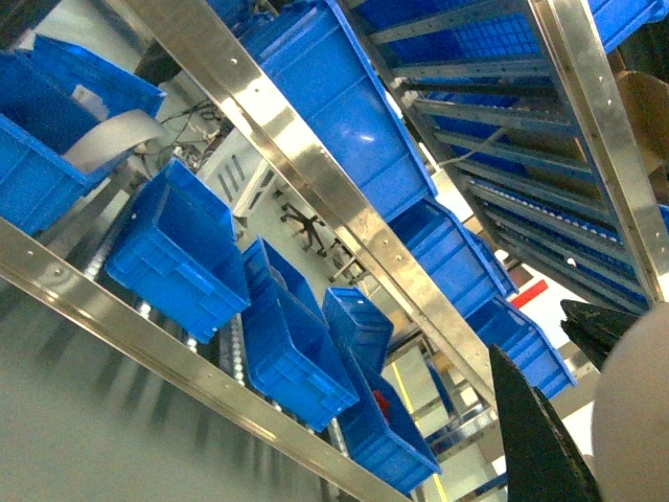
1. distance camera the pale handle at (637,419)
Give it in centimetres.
Approximately 6.8cm.
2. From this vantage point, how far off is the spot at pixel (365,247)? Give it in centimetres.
Maybe 85.0cm.
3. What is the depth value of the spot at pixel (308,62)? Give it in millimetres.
Roughly 756mm from the viewpoint.
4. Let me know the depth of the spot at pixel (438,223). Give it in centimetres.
I'd estimate 119.0cm.
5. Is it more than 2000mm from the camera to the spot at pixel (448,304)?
no
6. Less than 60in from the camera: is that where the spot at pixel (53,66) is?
yes
